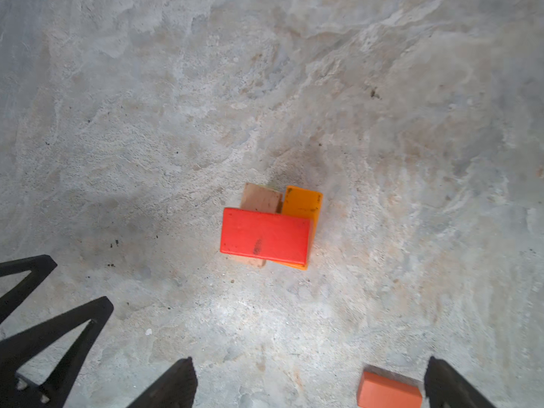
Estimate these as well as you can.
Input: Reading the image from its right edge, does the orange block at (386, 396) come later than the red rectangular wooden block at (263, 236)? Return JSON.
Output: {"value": "no"}
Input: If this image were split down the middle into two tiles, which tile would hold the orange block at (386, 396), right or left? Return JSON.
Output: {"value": "right"}
